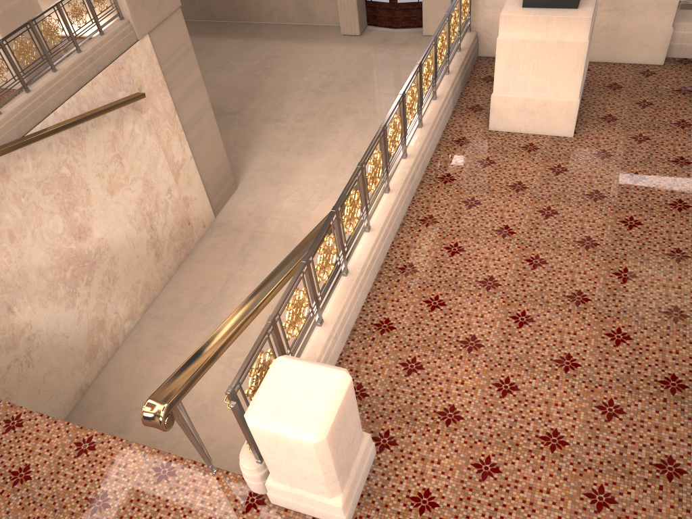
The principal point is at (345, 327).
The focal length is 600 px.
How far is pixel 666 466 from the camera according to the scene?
303 centimetres

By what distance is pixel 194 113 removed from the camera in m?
8.72

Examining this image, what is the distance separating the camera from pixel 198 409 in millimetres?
7307

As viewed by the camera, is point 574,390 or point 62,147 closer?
point 574,390

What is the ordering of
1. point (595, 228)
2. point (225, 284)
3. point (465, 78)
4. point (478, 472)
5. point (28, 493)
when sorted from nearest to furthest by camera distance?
point (478, 472) < point (28, 493) < point (595, 228) < point (465, 78) < point (225, 284)

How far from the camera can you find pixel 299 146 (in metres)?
10.9

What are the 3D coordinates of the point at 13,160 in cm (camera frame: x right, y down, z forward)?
(-339, -171, 608)

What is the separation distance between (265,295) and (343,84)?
32.7 feet

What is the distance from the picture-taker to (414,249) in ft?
14.2

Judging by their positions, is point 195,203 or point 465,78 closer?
point 465,78

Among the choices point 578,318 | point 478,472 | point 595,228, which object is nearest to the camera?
point 478,472

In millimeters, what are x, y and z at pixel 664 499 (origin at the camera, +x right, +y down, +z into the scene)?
(1567, 845, 2927)

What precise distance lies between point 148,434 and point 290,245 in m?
3.54

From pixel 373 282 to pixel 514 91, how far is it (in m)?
2.13

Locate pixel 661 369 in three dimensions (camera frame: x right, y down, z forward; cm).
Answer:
(181, 24, 341)

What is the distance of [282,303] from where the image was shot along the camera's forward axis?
119 inches

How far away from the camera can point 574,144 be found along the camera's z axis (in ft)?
16.1

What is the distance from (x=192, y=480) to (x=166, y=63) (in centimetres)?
657

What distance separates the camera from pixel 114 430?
7.25 metres

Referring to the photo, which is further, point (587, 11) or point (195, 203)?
point (195, 203)

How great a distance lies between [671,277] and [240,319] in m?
2.76

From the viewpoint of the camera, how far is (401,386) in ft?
11.7

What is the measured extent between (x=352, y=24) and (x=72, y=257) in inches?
365
